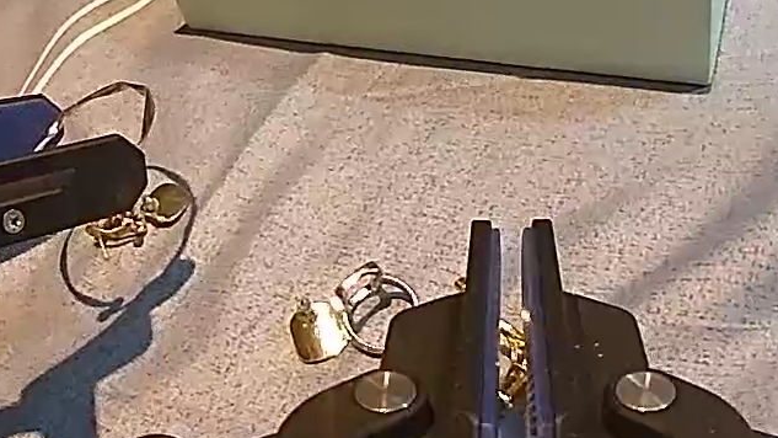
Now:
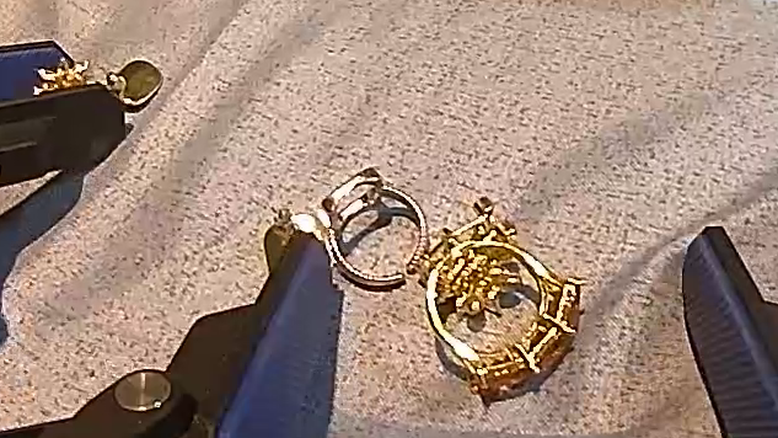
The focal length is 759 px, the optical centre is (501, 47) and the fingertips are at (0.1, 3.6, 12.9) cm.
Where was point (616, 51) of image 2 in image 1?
[566, 152]
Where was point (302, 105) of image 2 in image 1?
[312, 215]
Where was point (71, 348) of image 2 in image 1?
[137, 421]
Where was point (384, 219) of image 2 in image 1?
[385, 302]
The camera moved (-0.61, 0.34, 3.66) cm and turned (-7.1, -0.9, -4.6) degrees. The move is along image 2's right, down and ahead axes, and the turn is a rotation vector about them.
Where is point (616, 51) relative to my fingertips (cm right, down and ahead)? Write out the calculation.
Same point in image 1: (566, 152)
Lens distortion: small
Corrected for the turn = (566, 152) rotated by (7.1, 0.9, 4.6) degrees = (573, 63)
Disparity in x = 573 - 616 = -43 px
Pixels from centre = 573 - 501 = 72 px
Depth = (focal length * move right - pixels from centre * move ahead) / disparity = (759 * (-0.61) - 72 * 3.66) / (-43) = (-462.99 - 263.52) / (-43) = -726.51 / (-43) = 16.9 cm
Right of the camera = (x - centre x) * depth / focal length = (616 - 501) * 16.9 / 759 = 2.6 cm
Down from the camera = (y - centre y) * depth / focal length = (51 - 47) * 16.9 / 759 = 0.1 cm
From the fingertips = (right, down, depth) - fingertips = (2.6, 0.1, 16.9) - (0.1, 3.6, 12.9) = (2.5, -3.5, 4.0) cm
Would the fingertips close on that exact spot? no
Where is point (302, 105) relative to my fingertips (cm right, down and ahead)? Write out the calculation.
Same point in image 1: (312, 215)
Lens distortion: too large to triangulate
Depth by eye: about 16.2 cm
Right of the camera = (x - centre x) * depth / focal length = (302 - 501) * 16.2 / 759 = -4.2 cm
Down from the camera = (y - centre y) * depth / focal length = (105 - 47) * 16.2 / 759 = 1.2 cm
From the fingertips = (right, down, depth) - fingertips = (-4.2, 1.2, 16.2) - (0.1, 3.6, 12.9) = (-4.3, -2.4, 3.3) cm
Would the fingertips close on that exact spot? no
